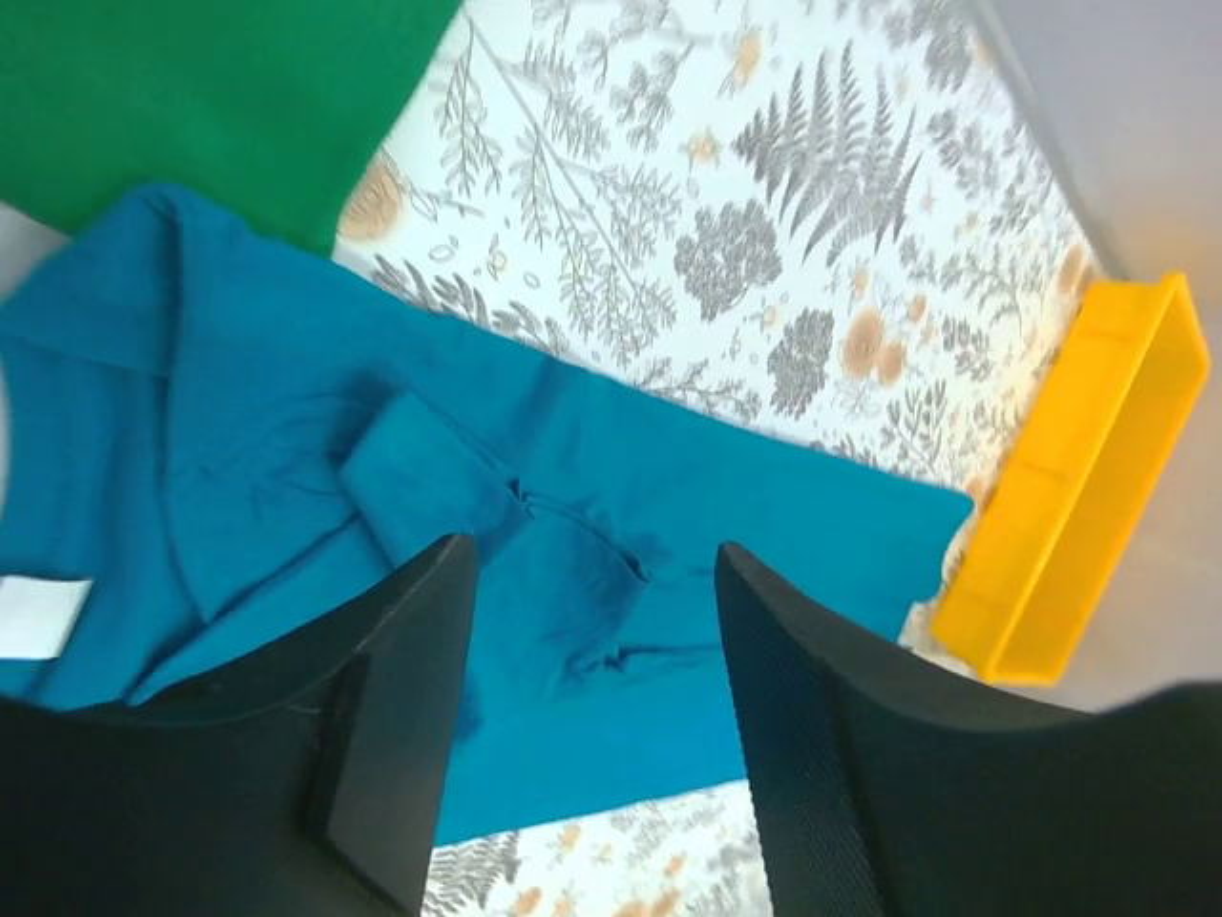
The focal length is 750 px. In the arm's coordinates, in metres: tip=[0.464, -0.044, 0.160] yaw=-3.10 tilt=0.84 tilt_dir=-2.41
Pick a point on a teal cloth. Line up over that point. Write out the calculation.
Teal cloth: pixel (249, 430)
Spot straight below the gripper: (329, 405)
Error right in the image ≈ -0.025 m
Error up in the image ≈ -0.004 m
Image right, in the arm's axes = (cos(yaw), sin(yaw)) = (cos(-3.10), sin(-3.10)) = (-0.999, -0.042)
Image up, in the arm's axes = (-sin(yaw), cos(yaw)) = (0.042, -0.999)
Move = error right × image right + error up × image up = -0.025 × (-0.999, -0.042) + (-0.004) × (0.042, -0.999) = (0.025, 0.005) m
Goal = tip + move = (0.464, -0.044) + (0.025, 0.005) = (0.489, -0.039) m
Distance to move = √(0.025² + 0.005²) = 0.025 m
Already lined up (within 0.02 m)? 0.025 ≥ 0.02, so no
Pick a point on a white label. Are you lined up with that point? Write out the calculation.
White label: pixel (41, 610)
Spot straight below the gripper: (329, 405)
Error right in the image ≈ -0.088 m
Error up in the image ≈ -0.045 m
Image right, in the arm's axes = (cos(yaw), sin(yaw)) = (cos(-3.10), sin(-3.10)) = (-0.999, -0.042)
Image up, in the arm's axes = (-sin(yaw), cos(yaw)) = (0.042, -0.999)
Move = error right × image right + error up × image up = -0.088 × (-0.999, -0.042) + (-0.045) × (0.042, -0.999) = (0.086, 0.049) m
Goal = tip + move = (0.464, -0.044) + (0.086, 0.049) = (0.550, 0.005) m
Distance to move = √(0.086² + 0.049²) = 0.099 m
Lined up (within 0.02 m)? 0.099 ≥ 0.02, so no
